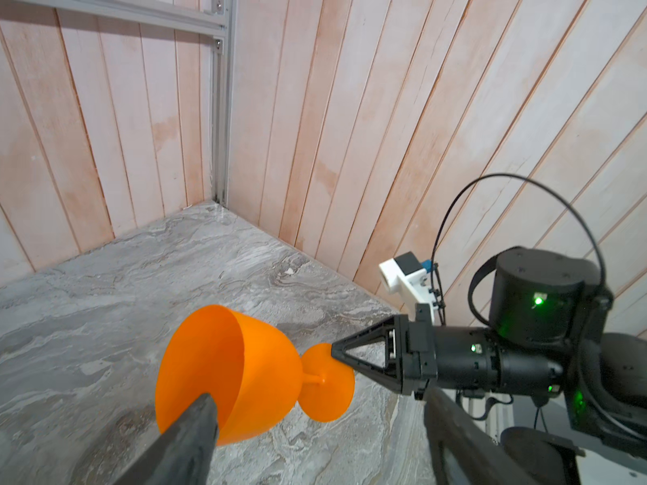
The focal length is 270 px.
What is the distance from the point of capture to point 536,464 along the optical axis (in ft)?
0.961

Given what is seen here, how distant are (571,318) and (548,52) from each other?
1.248 feet

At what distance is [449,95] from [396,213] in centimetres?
21.9

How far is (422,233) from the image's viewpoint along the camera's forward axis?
58.0cm

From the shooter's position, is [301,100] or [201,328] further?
[301,100]

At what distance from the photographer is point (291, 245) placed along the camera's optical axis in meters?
0.745

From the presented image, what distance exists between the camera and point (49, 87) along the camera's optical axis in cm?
39.8

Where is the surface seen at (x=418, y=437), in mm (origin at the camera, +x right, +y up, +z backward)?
(144, -278, -409)

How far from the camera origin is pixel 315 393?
11.12 inches

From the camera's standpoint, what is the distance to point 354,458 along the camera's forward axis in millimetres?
366

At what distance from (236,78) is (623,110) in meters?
0.677

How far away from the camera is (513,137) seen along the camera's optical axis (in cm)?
45.4

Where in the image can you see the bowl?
(233, 368)

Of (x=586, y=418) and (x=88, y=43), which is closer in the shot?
(x=586, y=418)

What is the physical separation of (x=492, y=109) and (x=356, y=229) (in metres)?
0.327

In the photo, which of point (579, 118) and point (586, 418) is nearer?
point (586, 418)

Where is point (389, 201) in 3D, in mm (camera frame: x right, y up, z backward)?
(138, 80, -582)

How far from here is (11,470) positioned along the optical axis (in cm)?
27.5
